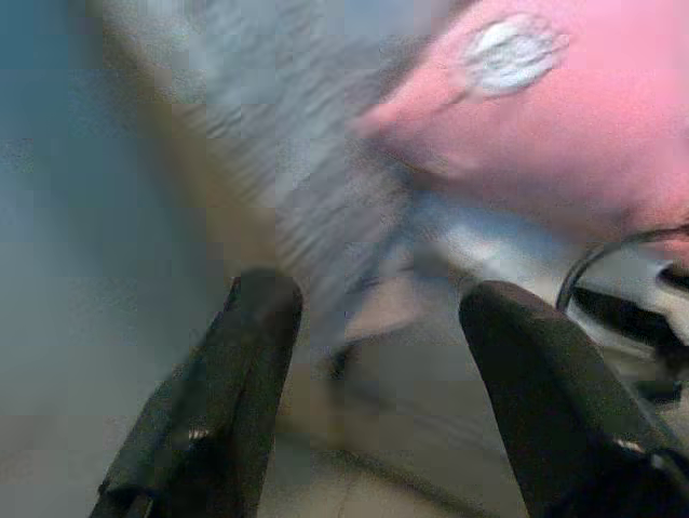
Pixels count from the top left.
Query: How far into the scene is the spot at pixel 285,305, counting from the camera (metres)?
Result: 0.091 m, roughly.
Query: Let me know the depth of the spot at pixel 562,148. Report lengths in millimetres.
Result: Estimated at 280 mm.
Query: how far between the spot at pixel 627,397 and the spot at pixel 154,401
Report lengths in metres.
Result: ~0.067 m
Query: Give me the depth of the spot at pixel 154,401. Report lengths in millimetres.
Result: The depth is 63 mm.
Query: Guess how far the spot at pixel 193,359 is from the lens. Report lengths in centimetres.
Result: It's about 6.8 cm away.
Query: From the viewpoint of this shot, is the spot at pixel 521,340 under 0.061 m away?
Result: No.
